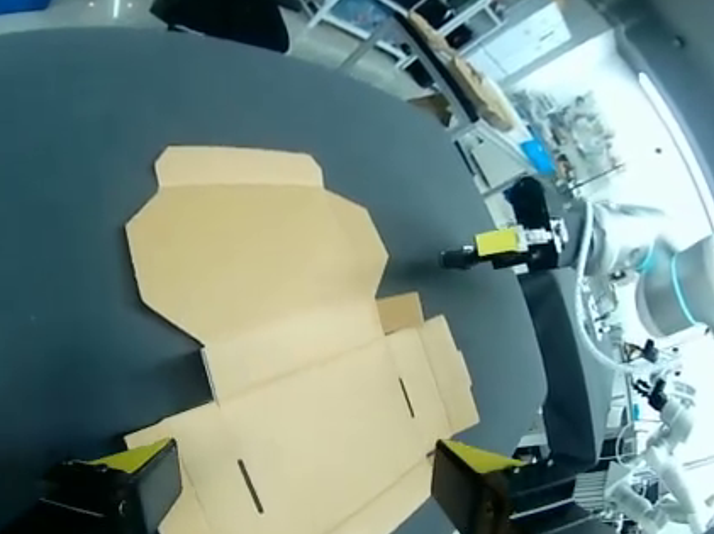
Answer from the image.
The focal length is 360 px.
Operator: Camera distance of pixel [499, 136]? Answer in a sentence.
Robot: Its depth is about 142 cm.
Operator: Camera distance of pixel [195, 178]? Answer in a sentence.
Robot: Its depth is about 29 cm.
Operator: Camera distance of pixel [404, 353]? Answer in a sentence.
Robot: Its depth is about 38 cm.
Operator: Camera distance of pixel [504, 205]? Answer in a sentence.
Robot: Its depth is about 353 cm.
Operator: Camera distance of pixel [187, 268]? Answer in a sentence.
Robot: Its depth is about 25 cm.
